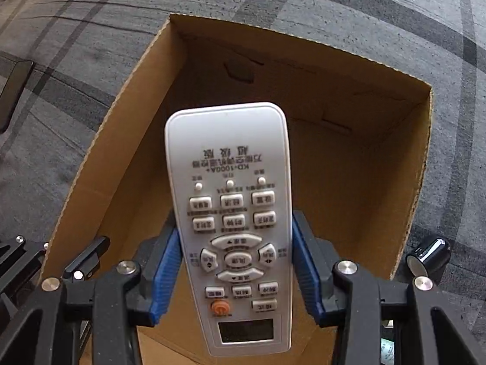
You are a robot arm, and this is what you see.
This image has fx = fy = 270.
Which is closer: the white remote, the cardboard box at 359,117?
the white remote
Would you mind estimating how wide the white remote is?
45 millimeters
